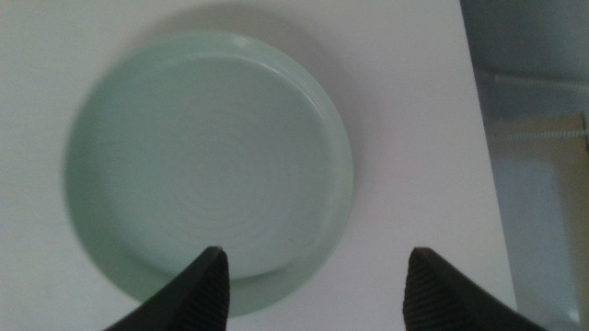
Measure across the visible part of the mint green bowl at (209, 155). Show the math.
True size ≈ 18.5 cm
Edges: (70, 146), (351, 195)
Apparent size = √((351 − 70)² + (195 − 146)²) = 285 px
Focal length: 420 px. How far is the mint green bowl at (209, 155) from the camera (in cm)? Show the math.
Distance from the camera = focal length × true size ÷ apparent size = 420 × 18.5 ÷ 285 = 27.3 cm
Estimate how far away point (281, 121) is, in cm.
27.6
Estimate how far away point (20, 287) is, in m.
0.30
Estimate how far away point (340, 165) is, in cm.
27.5
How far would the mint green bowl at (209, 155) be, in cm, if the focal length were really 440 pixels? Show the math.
Distance from the camera = focal length × true size ÷ apparent size = 440 × 18.5 ÷ 285 = 28.6 cm
